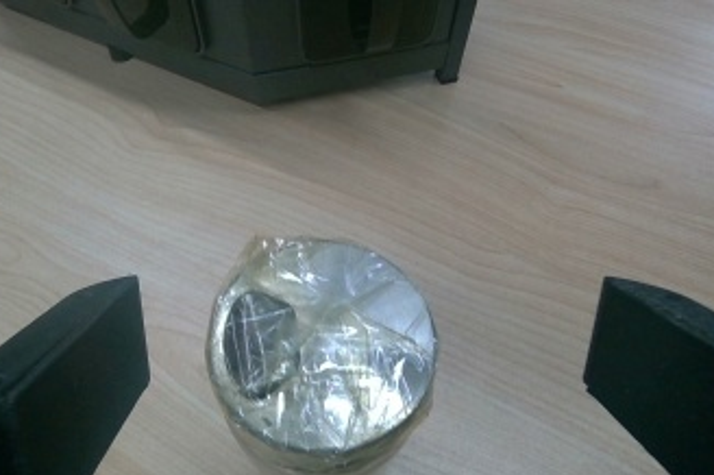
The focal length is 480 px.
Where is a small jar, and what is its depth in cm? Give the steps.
Position in the image: (323, 354)
Opposite edges: (205, 349), (435, 370)
Size in the image = sqrt((435 - 205)**2 + (370 - 349)**2) = 231 px
Real size ~ 4.9 cm
Depth = focal length * real size / size in the image = 480 * 4.9 / 231 = 10.2 cm
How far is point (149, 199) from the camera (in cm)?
25.0
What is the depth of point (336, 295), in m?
0.108
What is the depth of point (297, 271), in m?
0.111
